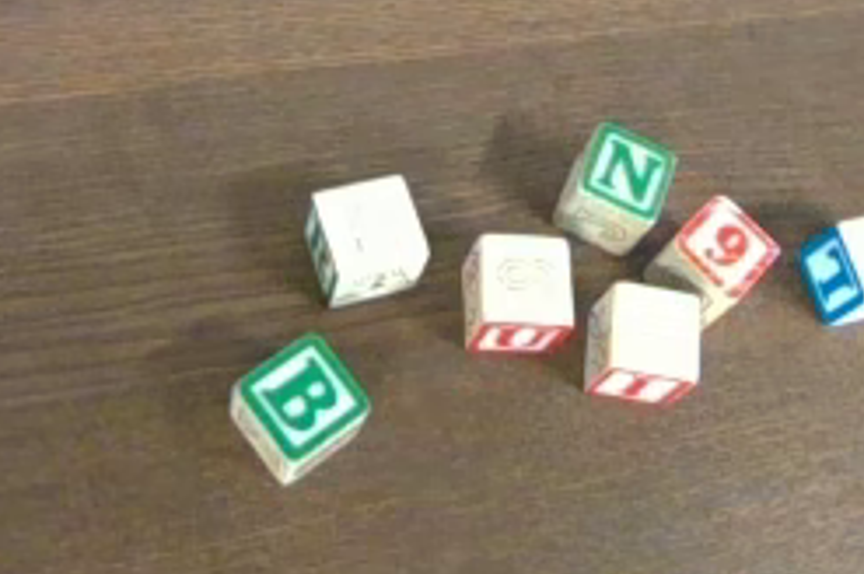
In reality, the pale block at x=362, y=239 is 0.035 m wide.
